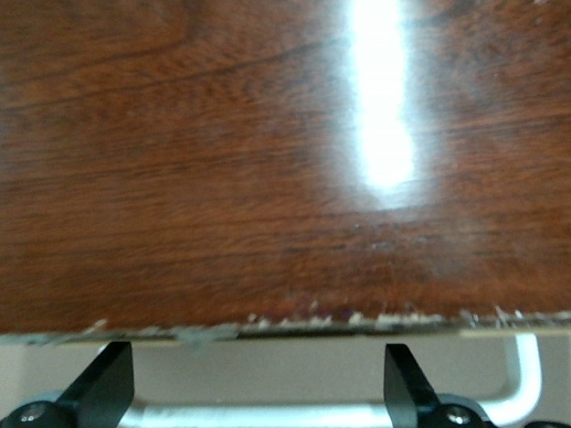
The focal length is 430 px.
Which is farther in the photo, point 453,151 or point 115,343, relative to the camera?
point 115,343

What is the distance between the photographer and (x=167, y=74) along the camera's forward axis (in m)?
0.138

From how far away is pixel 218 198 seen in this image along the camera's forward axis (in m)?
0.125

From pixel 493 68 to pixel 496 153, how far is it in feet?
0.091

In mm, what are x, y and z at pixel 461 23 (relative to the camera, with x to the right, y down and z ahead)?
(55, -60, 133)

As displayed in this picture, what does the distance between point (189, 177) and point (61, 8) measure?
8.4 cm

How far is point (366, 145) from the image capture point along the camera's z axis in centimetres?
12.5

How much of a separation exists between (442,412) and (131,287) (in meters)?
0.088

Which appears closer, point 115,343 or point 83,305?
point 83,305

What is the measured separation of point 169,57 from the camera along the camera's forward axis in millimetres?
140

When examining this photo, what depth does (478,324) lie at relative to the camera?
0.110m

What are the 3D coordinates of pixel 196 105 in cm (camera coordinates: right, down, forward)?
(-2.8, -3.4, 13.4)

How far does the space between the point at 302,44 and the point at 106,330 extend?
104 millimetres

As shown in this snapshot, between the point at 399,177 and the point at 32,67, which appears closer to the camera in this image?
the point at 399,177

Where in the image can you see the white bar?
[337, 414]

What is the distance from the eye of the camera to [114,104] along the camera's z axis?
13.7 cm

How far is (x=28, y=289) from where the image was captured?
123 mm

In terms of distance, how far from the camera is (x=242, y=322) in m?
0.115
